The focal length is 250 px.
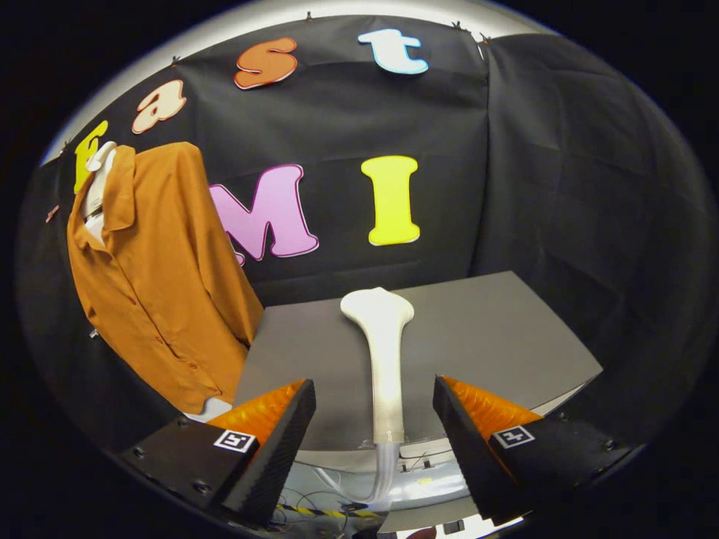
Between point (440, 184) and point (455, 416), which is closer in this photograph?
point (455, 416)

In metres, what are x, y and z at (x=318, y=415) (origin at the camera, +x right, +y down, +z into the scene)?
(-0.054, 0.203, 0.248)

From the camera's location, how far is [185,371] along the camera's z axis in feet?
1.16

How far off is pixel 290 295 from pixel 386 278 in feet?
1.09

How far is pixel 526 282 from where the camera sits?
678 mm

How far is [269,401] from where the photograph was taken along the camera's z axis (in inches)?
4.33

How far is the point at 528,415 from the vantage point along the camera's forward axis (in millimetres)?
74

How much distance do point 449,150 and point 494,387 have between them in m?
0.71

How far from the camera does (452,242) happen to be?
0.80m

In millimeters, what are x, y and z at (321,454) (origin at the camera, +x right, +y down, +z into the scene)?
(-49, 241, 199)

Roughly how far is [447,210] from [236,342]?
71.2 cm

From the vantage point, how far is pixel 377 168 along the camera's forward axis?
639 mm

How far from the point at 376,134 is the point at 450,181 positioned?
11.07 inches

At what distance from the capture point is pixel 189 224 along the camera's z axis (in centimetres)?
26.6

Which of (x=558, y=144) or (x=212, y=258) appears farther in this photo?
(x=558, y=144)

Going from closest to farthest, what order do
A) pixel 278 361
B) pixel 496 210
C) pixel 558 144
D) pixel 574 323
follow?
pixel 278 361 → pixel 558 144 → pixel 574 323 → pixel 496 210

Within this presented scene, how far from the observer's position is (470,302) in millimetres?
393
